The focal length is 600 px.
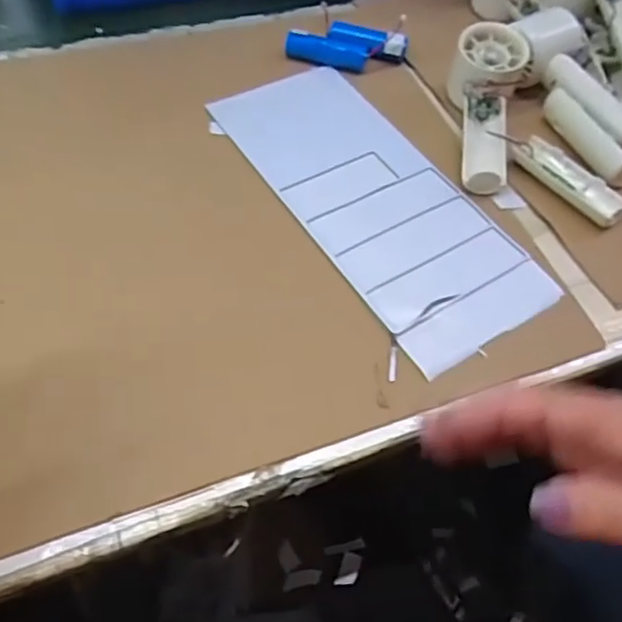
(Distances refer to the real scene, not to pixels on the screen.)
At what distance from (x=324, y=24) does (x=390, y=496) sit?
446mm

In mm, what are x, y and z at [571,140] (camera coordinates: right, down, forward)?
(214, -140, 495)

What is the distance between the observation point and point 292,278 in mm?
594

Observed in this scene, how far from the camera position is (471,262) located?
0.43m

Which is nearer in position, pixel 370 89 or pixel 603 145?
pixel 603 145

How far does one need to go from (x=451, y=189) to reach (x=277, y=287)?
0.656ft

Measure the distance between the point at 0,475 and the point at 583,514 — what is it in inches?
14.80

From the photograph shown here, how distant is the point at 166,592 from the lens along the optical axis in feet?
3.04

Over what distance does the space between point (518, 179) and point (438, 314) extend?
0.15 meters

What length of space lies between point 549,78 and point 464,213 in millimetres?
167

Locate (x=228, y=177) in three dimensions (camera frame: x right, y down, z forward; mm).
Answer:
(-81, -130, 588)

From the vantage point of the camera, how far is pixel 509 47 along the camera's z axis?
500mm

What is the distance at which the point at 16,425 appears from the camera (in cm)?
44.2

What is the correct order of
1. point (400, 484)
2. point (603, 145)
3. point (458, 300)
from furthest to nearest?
point (400, 484), point (603, 145), point (458, 300)

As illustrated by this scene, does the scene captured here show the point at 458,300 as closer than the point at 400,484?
Yes

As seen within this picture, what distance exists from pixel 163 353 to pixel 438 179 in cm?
28.0

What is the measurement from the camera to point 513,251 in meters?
0.44

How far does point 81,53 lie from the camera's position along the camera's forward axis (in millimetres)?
519

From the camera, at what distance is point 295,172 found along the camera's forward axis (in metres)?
0.47

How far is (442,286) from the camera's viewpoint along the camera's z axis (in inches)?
16.62

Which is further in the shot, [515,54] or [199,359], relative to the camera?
[199,359]

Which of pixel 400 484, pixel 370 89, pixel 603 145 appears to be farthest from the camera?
pixel 370 89

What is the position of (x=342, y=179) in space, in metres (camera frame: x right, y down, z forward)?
(0.025, -0.102, 0.471)
